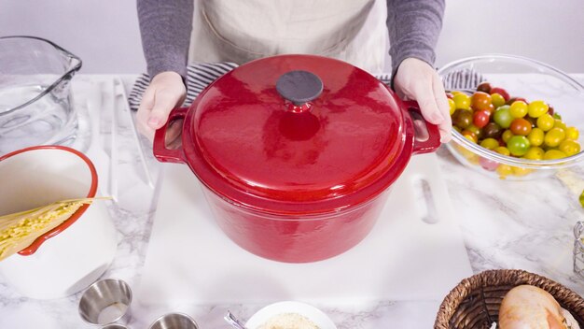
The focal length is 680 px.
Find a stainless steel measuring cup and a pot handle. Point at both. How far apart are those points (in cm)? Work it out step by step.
Stainless steel measuring cup: at (106, 303), depth ~ 80.4 cm
Pot handle: at (161, 140), depth ~ 79.7 cm
Difference across the image ~ 20.3 cm
Depth difference = 80.4 - 79.7 = 0.7 cm
Straight-line distance = sqrt(difference across the image**2 + depth difference**2) = sqrt(20.3**2 + 0.7**2) = 20.3 cm
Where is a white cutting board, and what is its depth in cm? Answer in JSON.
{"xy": [329, 280], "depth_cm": 82.5}
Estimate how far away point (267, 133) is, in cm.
74.1
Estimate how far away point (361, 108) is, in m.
0.76
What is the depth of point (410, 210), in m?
0.89
